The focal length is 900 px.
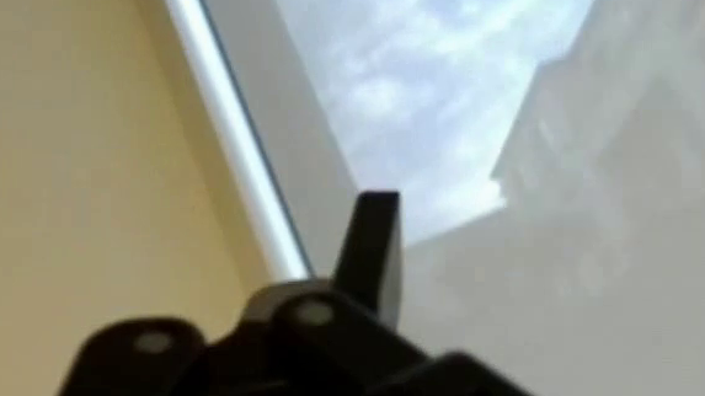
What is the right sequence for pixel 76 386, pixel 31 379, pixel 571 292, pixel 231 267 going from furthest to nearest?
1. pixel 231 267
2. pixel 571 292
3. pixel 31 379
4. pixel 76 386

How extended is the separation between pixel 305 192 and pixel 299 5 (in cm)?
29.2

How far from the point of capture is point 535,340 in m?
1.162

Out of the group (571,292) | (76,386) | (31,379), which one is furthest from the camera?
(571,292)

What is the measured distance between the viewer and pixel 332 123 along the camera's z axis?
1.351 meters

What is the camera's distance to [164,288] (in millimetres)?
1189

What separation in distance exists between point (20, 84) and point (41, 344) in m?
0.348

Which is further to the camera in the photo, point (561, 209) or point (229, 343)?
point (561, 209)

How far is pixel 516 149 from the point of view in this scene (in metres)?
1.205

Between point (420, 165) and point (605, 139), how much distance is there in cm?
26.7

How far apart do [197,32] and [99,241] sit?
423 millimetres

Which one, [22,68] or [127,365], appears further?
[22,68]

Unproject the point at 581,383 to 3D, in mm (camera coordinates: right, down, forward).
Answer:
(288, 232, 1127)

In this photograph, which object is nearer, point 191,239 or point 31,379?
point 31,379

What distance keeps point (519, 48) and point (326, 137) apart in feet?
1.055

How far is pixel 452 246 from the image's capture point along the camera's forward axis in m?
1.237

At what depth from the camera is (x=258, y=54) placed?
142.8 cm

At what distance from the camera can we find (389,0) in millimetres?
1321

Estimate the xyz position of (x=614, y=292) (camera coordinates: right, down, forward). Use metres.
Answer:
(0.331, 0.119, 1.120)

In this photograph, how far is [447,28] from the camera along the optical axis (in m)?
1.270

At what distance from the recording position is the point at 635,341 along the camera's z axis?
110.1 centimetres

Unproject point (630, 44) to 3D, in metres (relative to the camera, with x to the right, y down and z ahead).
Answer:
(0.362, -0.199, 1.133)

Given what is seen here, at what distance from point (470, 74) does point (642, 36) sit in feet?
0.809
